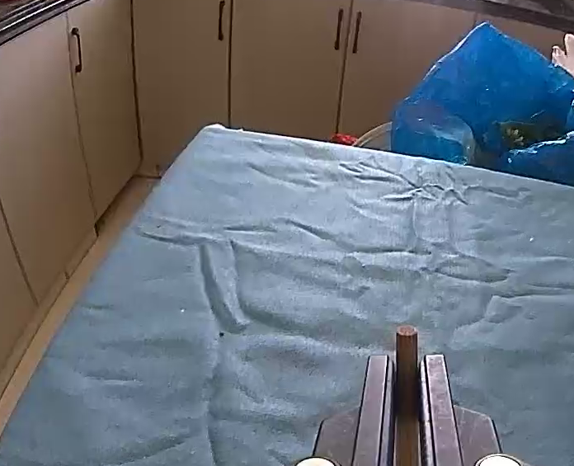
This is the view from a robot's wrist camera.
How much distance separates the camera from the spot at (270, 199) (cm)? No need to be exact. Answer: 55 cm
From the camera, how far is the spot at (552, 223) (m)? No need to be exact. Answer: 0.54 m
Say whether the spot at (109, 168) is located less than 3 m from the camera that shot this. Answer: Yes
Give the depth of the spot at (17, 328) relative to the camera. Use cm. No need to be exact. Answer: 122 cm
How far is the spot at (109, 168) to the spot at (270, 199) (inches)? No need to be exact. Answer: 50 in
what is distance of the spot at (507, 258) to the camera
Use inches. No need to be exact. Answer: 19 in
